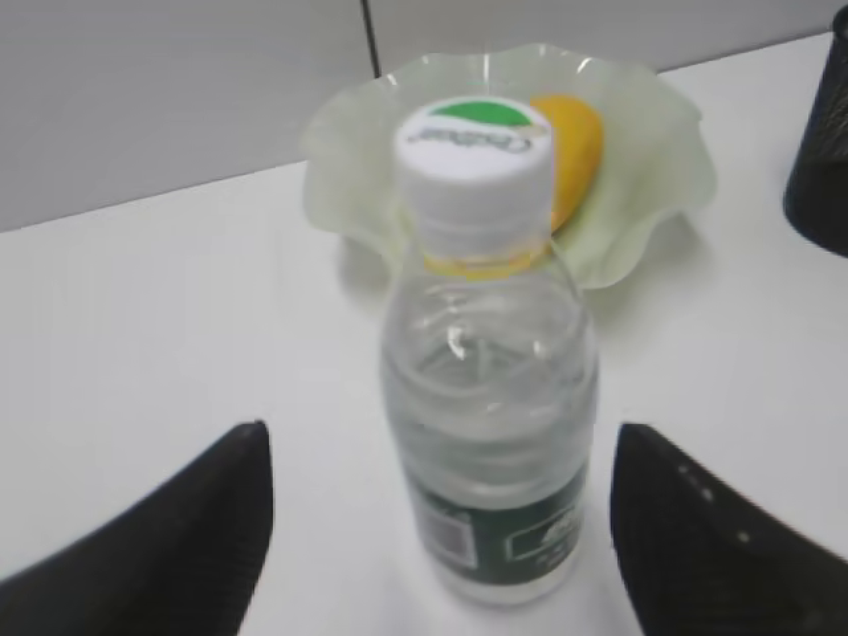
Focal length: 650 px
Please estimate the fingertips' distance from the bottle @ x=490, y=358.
38 mm.
